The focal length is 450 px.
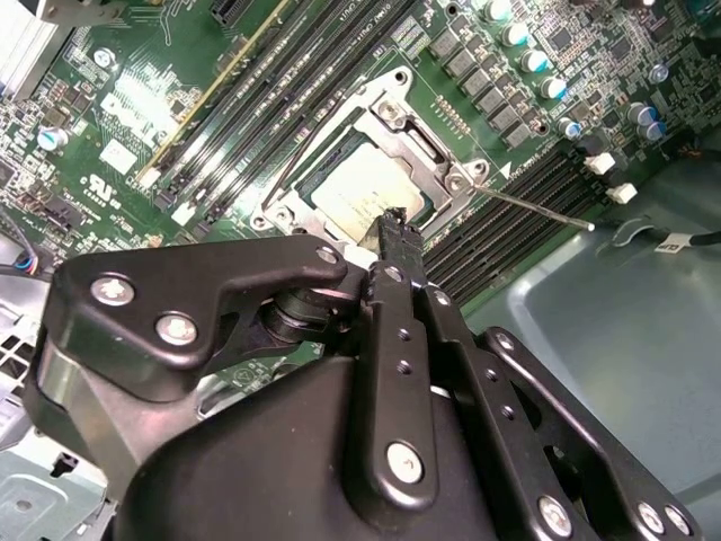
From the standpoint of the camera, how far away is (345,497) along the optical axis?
0.208ft

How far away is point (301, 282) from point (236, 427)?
4.5cm

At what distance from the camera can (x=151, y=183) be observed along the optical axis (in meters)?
0.189

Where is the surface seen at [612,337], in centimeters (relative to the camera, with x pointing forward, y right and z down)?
(18.2, 10.4, 2.9)

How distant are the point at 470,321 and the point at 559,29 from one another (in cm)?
14.5

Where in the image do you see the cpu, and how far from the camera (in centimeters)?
[363, 189], 20.7 centimeters

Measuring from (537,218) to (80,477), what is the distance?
0.781ft

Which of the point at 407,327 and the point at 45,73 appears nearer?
the point at 407,327

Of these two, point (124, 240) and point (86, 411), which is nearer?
point (86, 411)

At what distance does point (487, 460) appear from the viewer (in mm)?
77

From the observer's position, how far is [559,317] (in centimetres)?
21.0

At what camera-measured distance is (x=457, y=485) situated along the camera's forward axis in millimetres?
73

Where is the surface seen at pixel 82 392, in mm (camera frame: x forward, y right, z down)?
(68, -43, 19)

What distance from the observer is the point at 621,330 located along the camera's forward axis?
18.1 cm

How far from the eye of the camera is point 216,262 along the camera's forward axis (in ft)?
0.299

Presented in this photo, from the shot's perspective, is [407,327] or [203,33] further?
[203,33]

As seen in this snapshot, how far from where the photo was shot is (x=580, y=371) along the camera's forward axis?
0.599 feet

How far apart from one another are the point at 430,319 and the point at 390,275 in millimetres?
21
